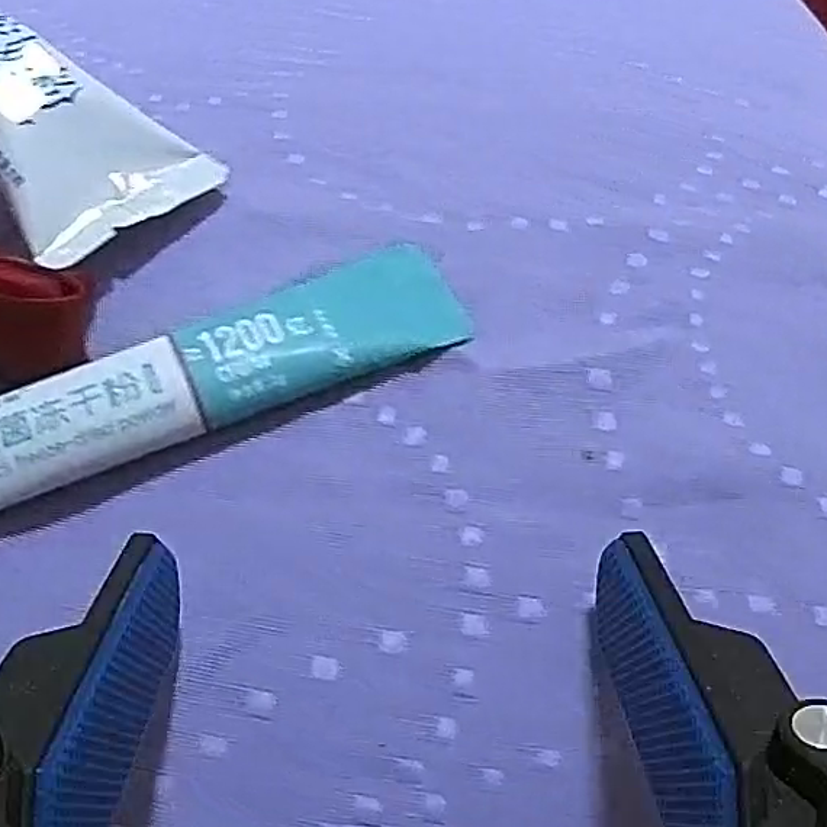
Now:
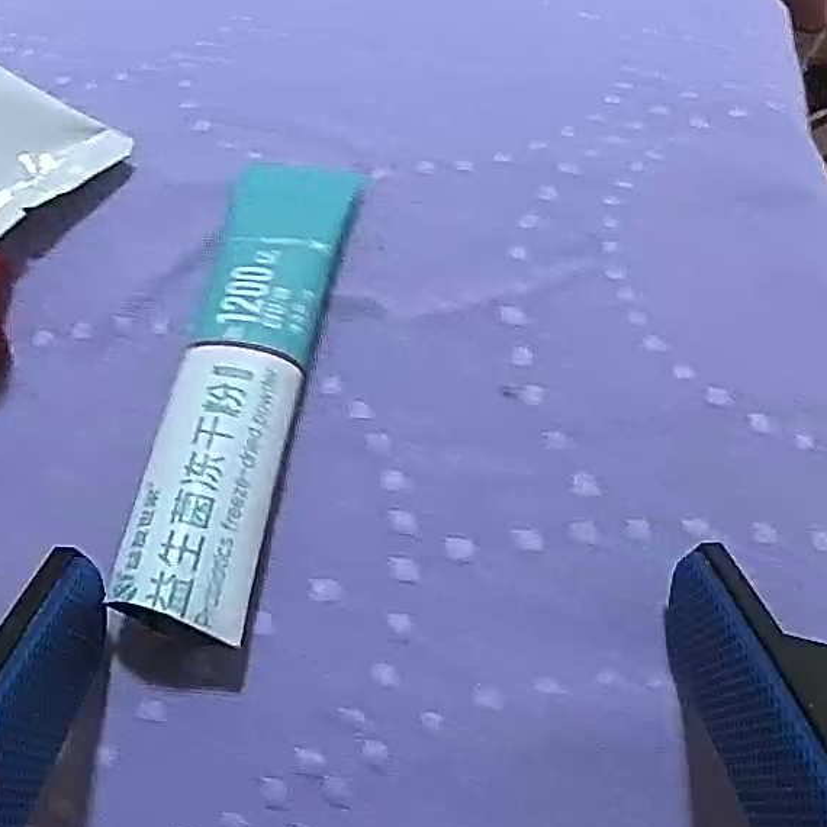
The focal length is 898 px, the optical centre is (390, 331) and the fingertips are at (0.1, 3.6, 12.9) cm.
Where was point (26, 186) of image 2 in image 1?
[117, 205]
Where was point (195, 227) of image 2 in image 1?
[282, 261]
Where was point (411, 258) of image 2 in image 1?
[501, 313]
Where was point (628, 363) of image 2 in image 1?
[707, 436]
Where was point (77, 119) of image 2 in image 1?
[172, 142]
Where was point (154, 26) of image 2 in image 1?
[245, 51]
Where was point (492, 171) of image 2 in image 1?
[585, 233]
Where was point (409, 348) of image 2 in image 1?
[495, 404]
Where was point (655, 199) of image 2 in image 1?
[741, 274]
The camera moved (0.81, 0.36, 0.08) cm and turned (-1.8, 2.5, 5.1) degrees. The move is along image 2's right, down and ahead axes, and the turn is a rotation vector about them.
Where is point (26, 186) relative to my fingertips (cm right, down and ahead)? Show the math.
Same point in image 1: (117, 205)
Lens distortion: too large to triangulate
Depth by eye ≈ 16.4 cm
Right of the camera ≈ -7.1 cm
Down from the camera ≈ -2.8 cm
Offset = (right, down, depth) - fingertips = (-7.1, -2.8, 16.4) - (0.1, 3.6, 12.9) = (-7.2, -6.4, 3.5) cm
Would the fingertips close on that exact spot? no
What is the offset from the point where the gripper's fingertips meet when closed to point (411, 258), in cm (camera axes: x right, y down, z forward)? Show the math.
Same point in image 1: (501, 313)
Lens distortion: small
Corrected for the turn = (501, 313) rotated by (1.8, -2.5, -5.1) degrees = (458, 277)
Parallax in x = 458 - 411 = 47 px
Pixels from centre = 458 - 390 = 68 px
Depth = (focal length · move right - pixels from centre · move ahead) / parallax = (898 · 0.81 - 68 · 0.08) / 47 = (727.38 - 5.44) / 47 = 721.94 / 47 = 15.4 cm
Right of the camera = (x - centre x) · depth / focal length = (411 - 390) · 15.4 / 898 = 0.4 cm
Down from the camera = (y - centre y) · depth / focal length = (258 - 331) · 15.4 / 898 = -1.3 cm
Offset = (right, down, depth) - fingertips = (0.4, -1.3, 15.4) - (0.1, 3.6, 12.9) = (0.3, -4.9, 2.5) cm
Would the fingertips close on that exact spot? no
